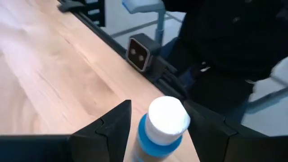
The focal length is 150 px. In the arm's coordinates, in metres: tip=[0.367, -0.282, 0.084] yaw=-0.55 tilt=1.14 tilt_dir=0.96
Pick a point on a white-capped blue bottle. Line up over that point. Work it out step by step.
White-capped blue bottle: pixel (163, 126)
Going straight down, the gripper lands at: (158, 107)
Offset right in the image ≈ -0.002 m
Offset up in the image ≈ -0.022 m
Image right, in the arm's axes = (cos(yaw), sin(yaw)) = (cos(-0.55), sin(-0.55)) = (0.853, -0.523)
Image up, in the arm's axes = (-sin(yaw), cos(yaw)) = (0.523, 0.853)
Move = offset right * image right + offset up * image up = -0.002 * (0.853, -0.523) + (-0.022) * (0.523, 0.853) = (-0.013, -0.018) m
Goal = tip + move = (0.367, -0.282) + (-0.013, -0.018) = (0.354, -0.300) m
Length of the move = sqrt((-0.013)^2 + (-0.018)^2) = 0.022 m
Lined up before moving (within 0.02 m)? 0.022 >= 0.02, so no
